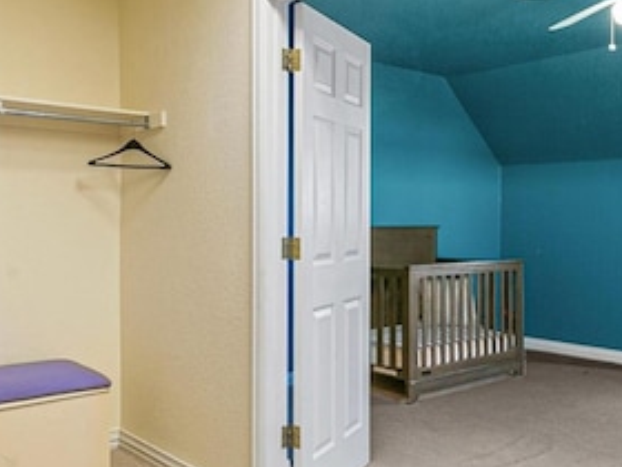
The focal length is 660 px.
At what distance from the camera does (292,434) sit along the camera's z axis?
8.62 ft

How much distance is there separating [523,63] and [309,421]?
165 inches

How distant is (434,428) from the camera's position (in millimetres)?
4009

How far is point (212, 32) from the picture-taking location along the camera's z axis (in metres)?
2.74

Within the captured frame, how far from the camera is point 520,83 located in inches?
237

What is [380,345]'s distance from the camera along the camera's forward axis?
4.78 meters

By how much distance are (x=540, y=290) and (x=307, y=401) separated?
14.6 ft

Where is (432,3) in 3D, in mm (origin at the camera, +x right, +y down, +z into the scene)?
(694, -1402, 4203)

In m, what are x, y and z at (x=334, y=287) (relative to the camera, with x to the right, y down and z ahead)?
(0.08, 0.23, 2.93)

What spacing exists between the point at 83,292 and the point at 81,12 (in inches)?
56.0

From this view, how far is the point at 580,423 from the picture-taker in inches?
169

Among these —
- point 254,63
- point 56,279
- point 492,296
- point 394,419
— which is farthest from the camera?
point 492,296

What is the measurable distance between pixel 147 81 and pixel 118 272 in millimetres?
986

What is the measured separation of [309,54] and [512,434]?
2.48 metres

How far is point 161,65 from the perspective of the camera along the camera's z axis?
119 inches

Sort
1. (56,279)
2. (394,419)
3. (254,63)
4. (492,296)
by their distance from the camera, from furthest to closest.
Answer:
(492,296) → (394,419) → (56,279) → (254,63)

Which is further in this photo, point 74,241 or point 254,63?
point 74,241

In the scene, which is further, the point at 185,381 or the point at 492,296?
the point at 492,296

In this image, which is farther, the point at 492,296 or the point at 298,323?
the point at 492,296

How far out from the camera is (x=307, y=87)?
8.80ft

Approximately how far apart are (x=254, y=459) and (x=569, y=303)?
15.0 ft

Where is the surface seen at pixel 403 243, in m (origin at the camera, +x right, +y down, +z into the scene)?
(0.70, 0.08, 5.69)

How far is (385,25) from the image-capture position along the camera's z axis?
4.66 m
